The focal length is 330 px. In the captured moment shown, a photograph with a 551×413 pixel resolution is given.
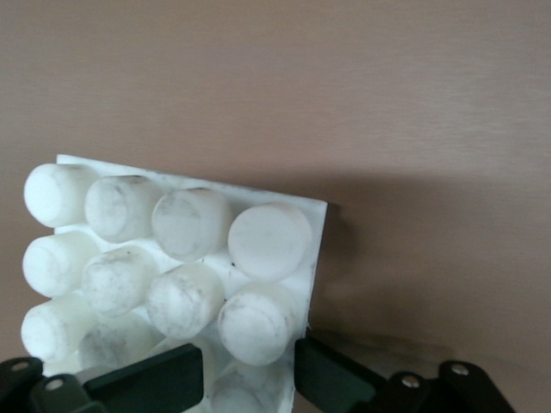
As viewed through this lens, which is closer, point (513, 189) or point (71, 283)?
point (513, 189)

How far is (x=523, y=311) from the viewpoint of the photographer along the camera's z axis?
11.4 cm

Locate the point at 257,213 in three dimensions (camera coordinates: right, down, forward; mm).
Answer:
(-7, 2, 116)

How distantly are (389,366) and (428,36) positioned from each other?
0.400ft

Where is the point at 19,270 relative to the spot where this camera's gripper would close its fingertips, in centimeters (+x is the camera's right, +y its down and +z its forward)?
(-13.2, -2.5, 1.8)

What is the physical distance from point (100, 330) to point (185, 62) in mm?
120

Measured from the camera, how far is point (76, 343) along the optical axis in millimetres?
147

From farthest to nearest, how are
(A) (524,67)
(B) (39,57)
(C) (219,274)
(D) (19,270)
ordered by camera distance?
(D) (19,270)
(B) (39,57)
(C) (219,274)
(A) (524,67)

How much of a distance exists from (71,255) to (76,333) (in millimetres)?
35

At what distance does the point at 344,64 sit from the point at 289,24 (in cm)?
2.7

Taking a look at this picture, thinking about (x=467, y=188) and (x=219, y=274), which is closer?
(x=467, y=188)

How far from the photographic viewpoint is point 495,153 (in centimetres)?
11.1

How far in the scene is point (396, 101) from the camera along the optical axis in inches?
4.66

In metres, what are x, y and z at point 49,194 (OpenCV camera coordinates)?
(-0.097, -0.006, 0.140)

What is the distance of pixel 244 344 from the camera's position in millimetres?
121

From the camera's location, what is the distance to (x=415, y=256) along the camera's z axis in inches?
4.80

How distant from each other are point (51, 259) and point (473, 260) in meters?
0.171

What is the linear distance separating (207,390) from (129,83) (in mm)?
138

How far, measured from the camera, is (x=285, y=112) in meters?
0.130

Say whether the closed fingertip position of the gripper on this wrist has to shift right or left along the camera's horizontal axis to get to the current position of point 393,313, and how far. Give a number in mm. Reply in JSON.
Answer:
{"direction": "right", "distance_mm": 55}

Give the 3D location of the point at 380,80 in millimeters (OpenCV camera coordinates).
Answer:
(37, -46, 119)

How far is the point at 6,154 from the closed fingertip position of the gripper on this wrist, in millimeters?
160

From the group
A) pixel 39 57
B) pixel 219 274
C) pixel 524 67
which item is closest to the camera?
pixel 524 67

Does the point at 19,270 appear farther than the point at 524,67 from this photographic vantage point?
Yes

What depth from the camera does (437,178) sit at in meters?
0.117

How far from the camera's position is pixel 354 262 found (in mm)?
129
